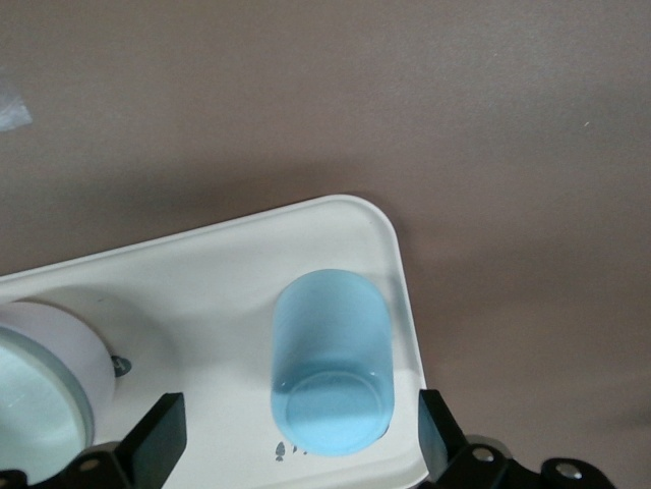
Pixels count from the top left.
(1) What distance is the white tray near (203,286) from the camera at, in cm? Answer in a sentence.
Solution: The distance between the camera and the white tray near (203,286) comes out to 25cm.
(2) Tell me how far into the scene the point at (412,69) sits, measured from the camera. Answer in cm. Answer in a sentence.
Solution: Looking through the camera, the point at (412,69) is about 21cm away.
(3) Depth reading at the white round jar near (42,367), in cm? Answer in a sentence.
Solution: The white round jar near (42,367) appears at a camera distance of 20cm.
